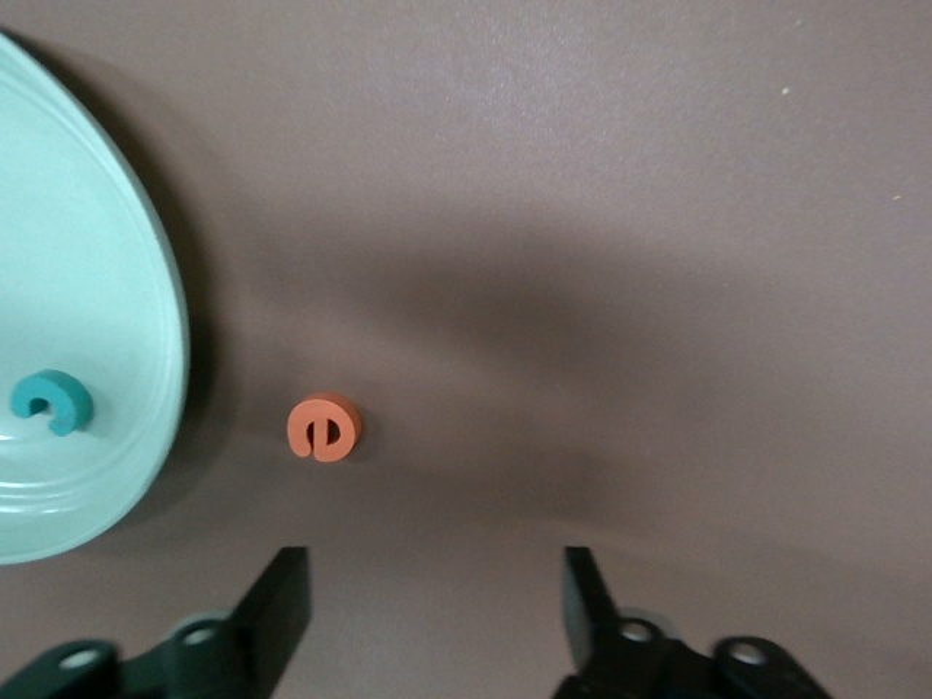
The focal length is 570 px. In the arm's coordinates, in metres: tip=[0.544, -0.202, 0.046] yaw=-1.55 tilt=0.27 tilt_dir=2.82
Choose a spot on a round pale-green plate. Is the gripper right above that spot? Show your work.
Round pale-green plate: at (86, 291)
Going straight down, the gripper lands at: (455, 475)
Offset right in the picture: about -0.129 m
Offset up in the picture: about 0.072 m
Picture right, in the arm's axes = (cos(yaw), sin(yaw)) = (cos(-1.55), sin(-1.55)) = (0.021, -1.000)
Picture up, in the arm's axes = (-sin(yaw), cos(yaw)) = (1.000, 0.021)
Move = offset right * picture right + offset up * picture up = -0.129 * (0.021, -1.000) + 0.072 * (1.000, 0.021) = (0.069, 0.131) m
Goal = tip + move = (0.544, -0.202) + (0.069, 0.131) = (0.613, -0.071) m
Distance to move = sqrt(0.069^2 + 0.131^2) = 0.148 m
Lined up (within 0.02 m)? 0.148 >= 0.02, so no
